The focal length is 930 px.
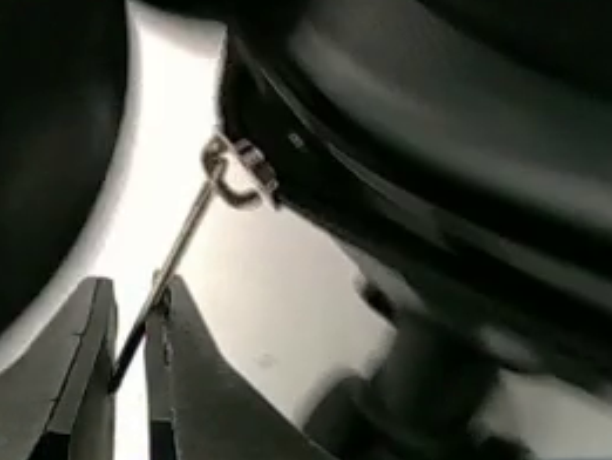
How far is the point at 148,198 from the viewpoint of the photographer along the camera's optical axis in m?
0.274

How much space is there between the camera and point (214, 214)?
0.267 metres

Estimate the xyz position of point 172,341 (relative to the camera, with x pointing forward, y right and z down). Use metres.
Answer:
(0.108, -0.016, 0.013)

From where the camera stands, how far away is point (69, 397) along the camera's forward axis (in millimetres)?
89

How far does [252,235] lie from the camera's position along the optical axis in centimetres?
26.2

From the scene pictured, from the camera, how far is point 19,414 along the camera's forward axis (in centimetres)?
8.5

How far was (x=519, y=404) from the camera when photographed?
22.9 centimetres

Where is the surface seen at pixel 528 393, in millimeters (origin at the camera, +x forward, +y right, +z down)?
(229, 52, 38)

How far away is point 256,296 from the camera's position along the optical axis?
0.255m

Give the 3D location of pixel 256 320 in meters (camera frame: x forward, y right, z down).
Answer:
(0.253, -0.015, 0.024)

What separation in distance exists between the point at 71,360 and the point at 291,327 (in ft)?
0.499

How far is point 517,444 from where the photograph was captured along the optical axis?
0.226 m

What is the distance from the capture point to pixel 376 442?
22.3cm
